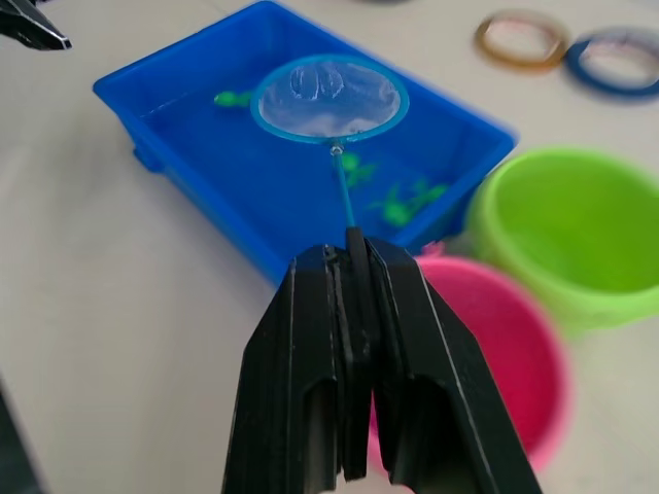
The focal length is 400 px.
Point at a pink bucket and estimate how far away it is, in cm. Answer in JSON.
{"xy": [520, 345], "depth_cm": 20.3}
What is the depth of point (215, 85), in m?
0.399
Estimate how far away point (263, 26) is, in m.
0.396
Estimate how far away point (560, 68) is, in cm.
43.1
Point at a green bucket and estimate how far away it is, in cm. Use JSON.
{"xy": [563, 218], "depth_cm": 27.5}
